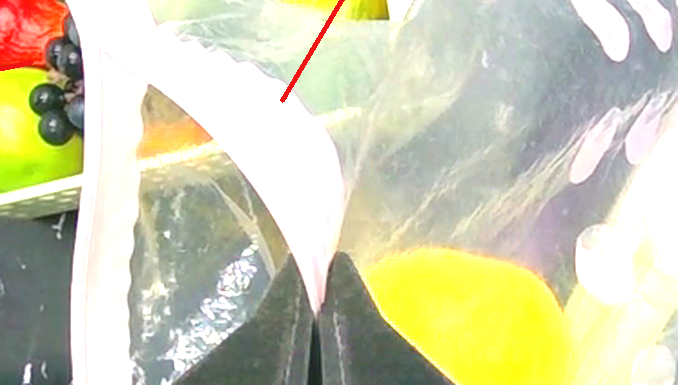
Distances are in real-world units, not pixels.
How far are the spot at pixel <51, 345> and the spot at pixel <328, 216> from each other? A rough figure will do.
approx 0.41m
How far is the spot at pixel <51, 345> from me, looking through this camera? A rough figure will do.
Roughly 0.48m from the viewpoint.
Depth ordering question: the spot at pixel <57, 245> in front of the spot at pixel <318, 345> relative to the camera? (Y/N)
N
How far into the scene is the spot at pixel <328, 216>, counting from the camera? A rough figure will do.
Around 0.13m.
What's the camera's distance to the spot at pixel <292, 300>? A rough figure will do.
Depth: 0.12m.
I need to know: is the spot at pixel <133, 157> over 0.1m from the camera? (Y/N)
Y
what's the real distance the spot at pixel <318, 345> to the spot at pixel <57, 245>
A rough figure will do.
Looks like 0.43m.
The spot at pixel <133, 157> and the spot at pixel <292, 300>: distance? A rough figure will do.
It's about 0.08m.
